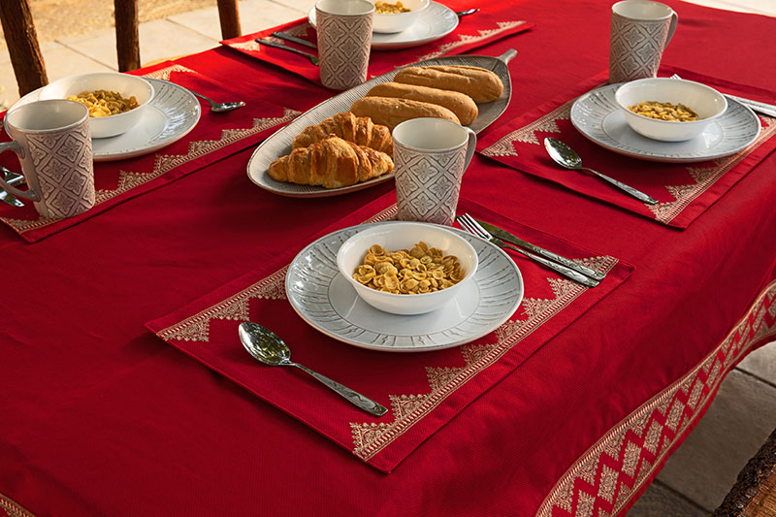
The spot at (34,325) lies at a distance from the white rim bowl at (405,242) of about 0.4 m.
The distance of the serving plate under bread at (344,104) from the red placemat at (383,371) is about 0.6 m.
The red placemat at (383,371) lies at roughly 1.2 m from the camera.
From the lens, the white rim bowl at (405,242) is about 1.4 m away.
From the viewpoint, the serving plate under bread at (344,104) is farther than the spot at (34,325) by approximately 0.5 m.
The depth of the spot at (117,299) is 1.4 m.
